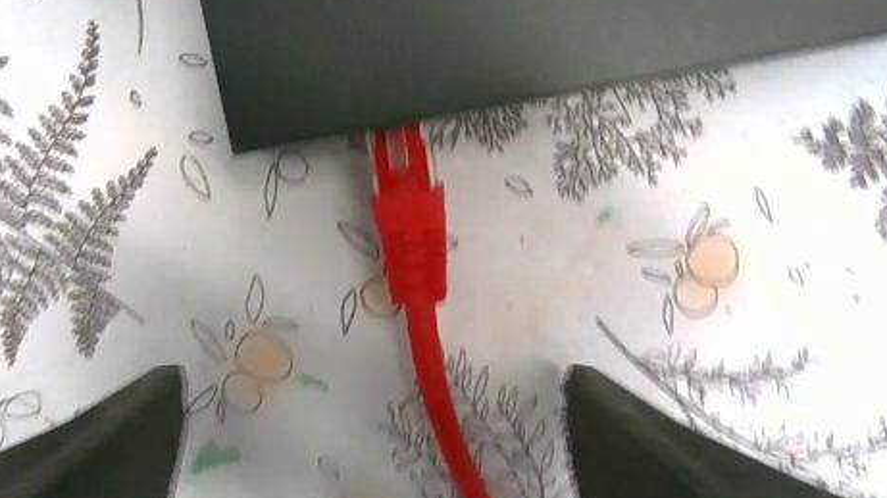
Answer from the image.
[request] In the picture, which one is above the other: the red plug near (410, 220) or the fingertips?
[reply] the red plug near (410, 220)
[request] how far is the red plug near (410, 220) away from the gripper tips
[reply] 34 mm
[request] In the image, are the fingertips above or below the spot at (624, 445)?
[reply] above
